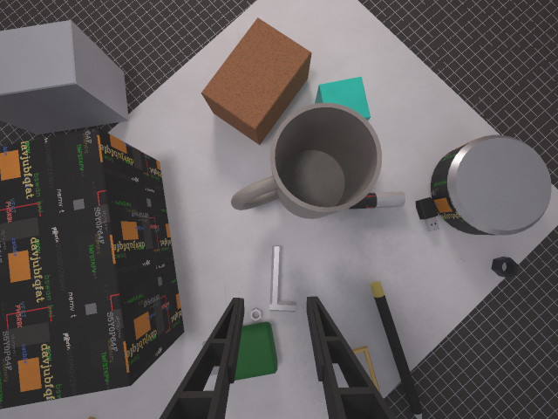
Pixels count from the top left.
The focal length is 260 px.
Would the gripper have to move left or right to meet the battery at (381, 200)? right
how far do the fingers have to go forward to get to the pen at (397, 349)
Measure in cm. roughly 6.7 centimetres
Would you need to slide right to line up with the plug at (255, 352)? no
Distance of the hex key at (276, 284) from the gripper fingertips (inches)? roughly 4.4 inches
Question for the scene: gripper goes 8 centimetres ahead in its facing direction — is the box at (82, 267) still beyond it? no
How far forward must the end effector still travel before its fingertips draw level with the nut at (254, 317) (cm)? roughly 8.8 centimetres
